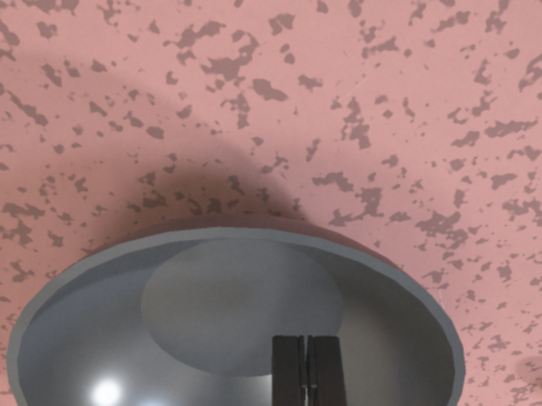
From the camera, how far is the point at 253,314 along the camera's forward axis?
17.7 cm

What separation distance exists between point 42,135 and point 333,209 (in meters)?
0.087

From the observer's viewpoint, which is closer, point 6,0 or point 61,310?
point 6,0

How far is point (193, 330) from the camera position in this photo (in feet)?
0.598

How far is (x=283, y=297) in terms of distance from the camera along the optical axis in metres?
0.173

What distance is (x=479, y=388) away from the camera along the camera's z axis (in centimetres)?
21.1

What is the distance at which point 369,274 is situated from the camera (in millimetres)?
152

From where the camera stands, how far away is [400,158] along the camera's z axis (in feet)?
0.476

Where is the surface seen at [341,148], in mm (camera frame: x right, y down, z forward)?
(20, -15, 143)

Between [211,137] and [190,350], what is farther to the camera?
[190,350]

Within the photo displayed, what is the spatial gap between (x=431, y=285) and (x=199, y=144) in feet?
0.311

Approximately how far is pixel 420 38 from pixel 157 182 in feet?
0.270

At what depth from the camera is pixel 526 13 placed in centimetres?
12.2

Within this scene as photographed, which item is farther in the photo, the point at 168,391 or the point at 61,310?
the point at 168,391

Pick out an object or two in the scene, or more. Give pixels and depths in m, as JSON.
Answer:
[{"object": "bowl", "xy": [229, 319], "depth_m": 0.179}]

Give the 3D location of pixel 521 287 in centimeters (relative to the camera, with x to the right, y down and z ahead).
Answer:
(8.7, 2.9, 17.6)

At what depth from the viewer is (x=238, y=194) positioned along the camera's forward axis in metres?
0.152
